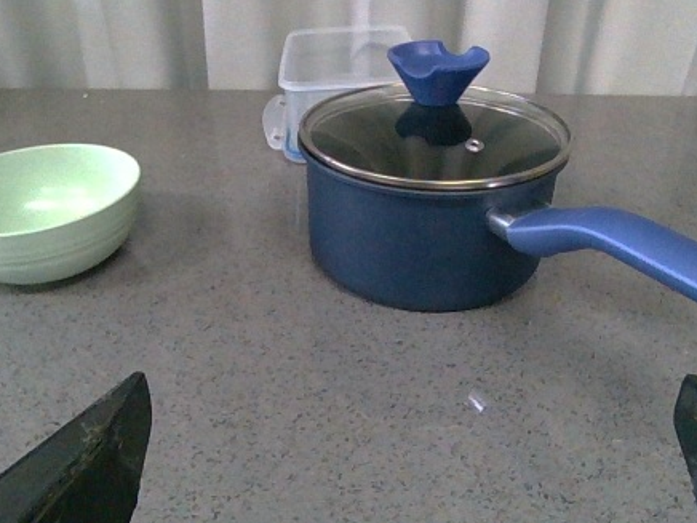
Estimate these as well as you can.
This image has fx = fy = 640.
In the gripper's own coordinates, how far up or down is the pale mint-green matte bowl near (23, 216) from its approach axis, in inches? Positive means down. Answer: 5.6
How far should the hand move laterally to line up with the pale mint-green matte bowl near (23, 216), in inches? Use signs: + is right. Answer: -9.8
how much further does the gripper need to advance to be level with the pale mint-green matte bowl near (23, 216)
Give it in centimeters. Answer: 33.7
